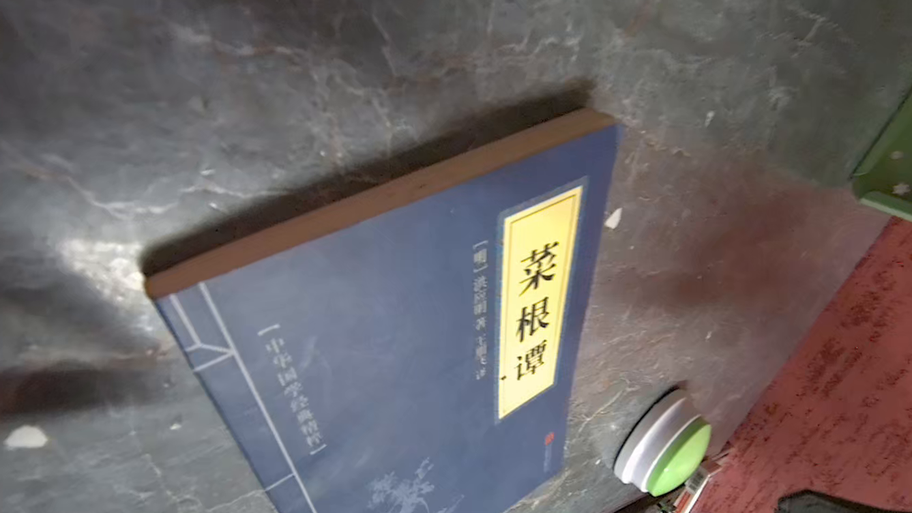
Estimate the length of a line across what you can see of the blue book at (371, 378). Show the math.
Real size ≈ 13.1 cm
Endpoints: (245, 454), (599, 243)
Size in pixels = √((599 - 245)² + (454 - 243)²) = 412 px
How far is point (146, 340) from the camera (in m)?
0.101
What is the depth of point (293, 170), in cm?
10.2
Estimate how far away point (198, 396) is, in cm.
11.6
